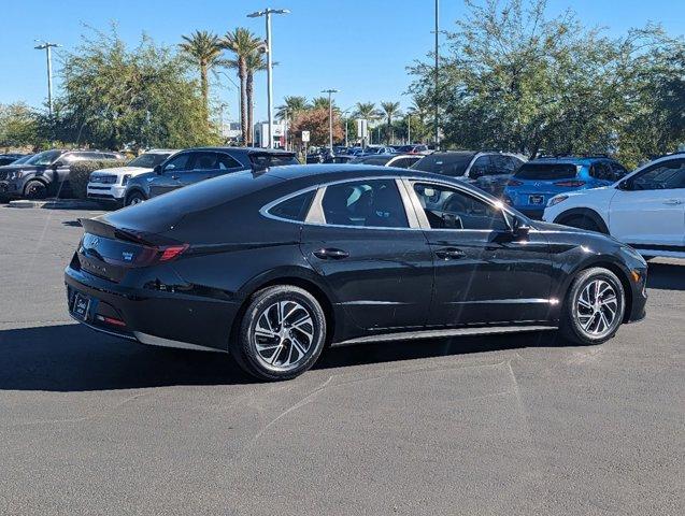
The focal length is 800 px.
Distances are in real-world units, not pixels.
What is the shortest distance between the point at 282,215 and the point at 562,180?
11.2 meters

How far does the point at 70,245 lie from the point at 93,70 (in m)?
20.5

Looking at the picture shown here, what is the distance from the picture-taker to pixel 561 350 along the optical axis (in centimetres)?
708

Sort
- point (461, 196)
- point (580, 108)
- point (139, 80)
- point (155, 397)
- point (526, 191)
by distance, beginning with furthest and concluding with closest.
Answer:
point (139, 80), point (580, 108), point (526, 191), point (461, 196), point (155, 397)

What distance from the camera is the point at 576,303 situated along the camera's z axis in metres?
7.16

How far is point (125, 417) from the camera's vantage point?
5.16 metres

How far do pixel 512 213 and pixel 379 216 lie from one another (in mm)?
1291

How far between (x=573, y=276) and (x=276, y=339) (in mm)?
2841

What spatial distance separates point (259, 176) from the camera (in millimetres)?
6586

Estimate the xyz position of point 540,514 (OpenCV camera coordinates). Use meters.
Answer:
(0.95, 1.23, 3.85)

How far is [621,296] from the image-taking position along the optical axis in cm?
736

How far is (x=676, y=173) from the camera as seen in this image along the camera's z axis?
11.1 m

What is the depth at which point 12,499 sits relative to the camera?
395cm

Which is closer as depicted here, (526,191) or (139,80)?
(526,191)

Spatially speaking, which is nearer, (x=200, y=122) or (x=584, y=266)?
(x=584, y=266)

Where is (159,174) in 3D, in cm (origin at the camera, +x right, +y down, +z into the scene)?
(-433, -198, 1906)

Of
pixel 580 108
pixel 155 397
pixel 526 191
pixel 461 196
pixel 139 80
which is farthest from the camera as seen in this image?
pixel 139 80

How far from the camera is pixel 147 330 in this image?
5613 millimetres

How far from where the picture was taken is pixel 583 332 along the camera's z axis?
718cm

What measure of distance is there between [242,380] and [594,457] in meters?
2.65

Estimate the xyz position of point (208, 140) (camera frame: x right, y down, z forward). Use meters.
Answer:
(-6.08, -5.32, 36.34)

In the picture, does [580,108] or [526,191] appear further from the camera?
[580,108]

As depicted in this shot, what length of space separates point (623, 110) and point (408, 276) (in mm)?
19335
